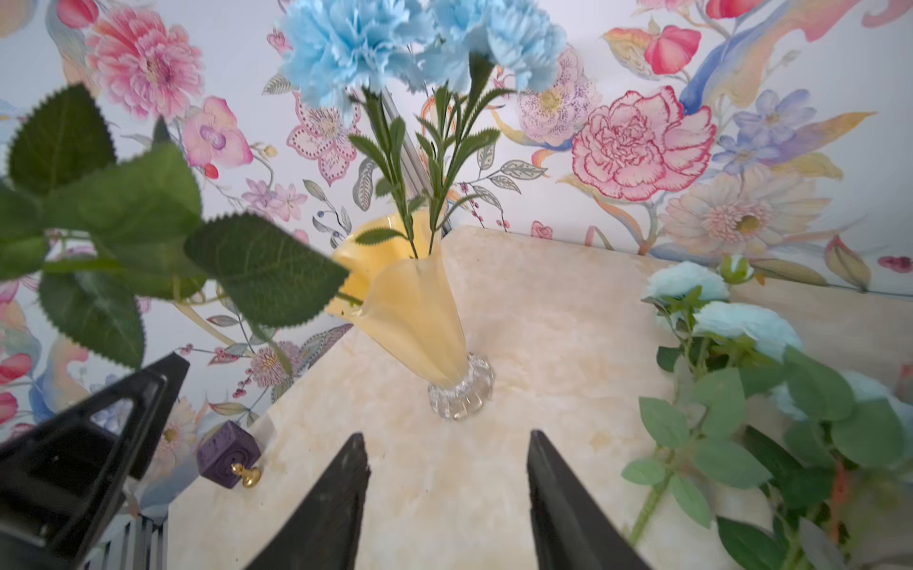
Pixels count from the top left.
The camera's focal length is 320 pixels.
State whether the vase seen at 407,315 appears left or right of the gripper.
left

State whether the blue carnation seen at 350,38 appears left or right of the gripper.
left

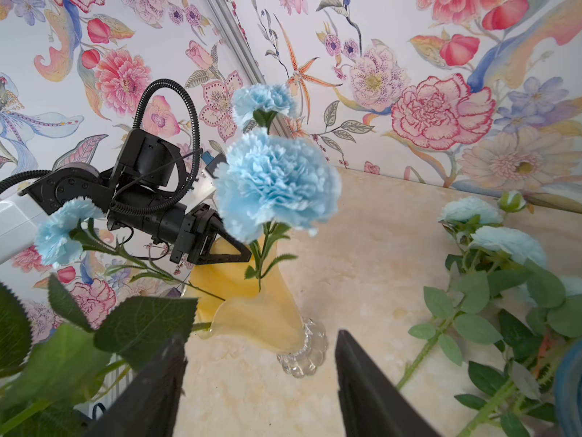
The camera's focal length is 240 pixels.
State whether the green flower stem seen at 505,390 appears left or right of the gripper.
right

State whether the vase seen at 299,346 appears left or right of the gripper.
right

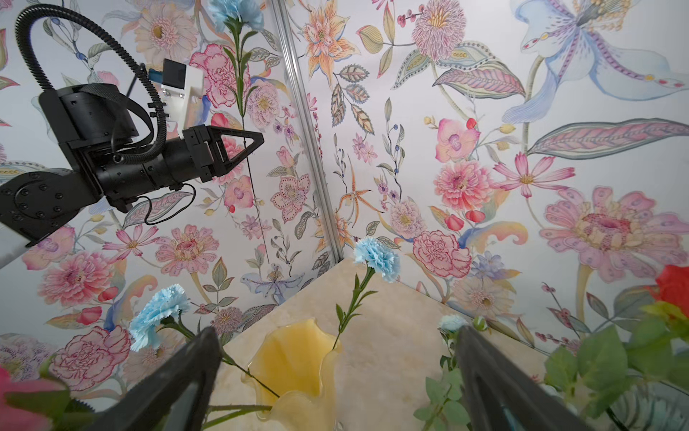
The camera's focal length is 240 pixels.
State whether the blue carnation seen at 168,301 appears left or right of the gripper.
left

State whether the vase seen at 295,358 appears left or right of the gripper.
left

